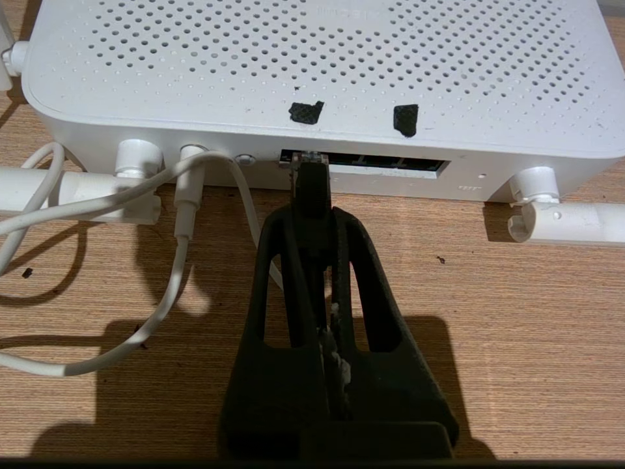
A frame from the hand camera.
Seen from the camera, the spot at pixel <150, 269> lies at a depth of 0.139 metres.
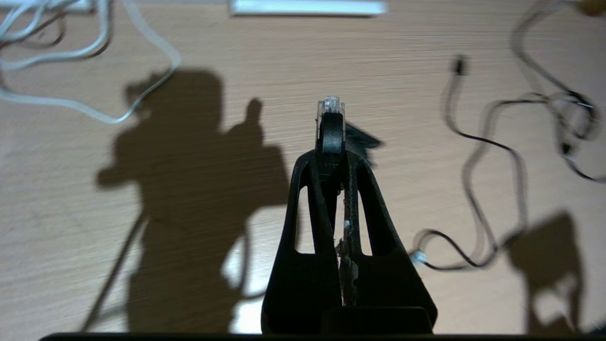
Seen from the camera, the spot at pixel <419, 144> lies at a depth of 0.368 metres.
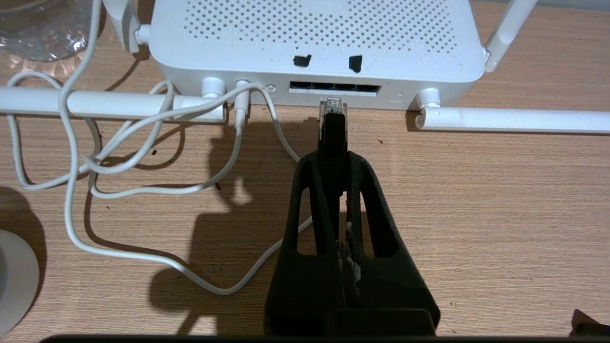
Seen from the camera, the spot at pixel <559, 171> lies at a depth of 0.218 metres.
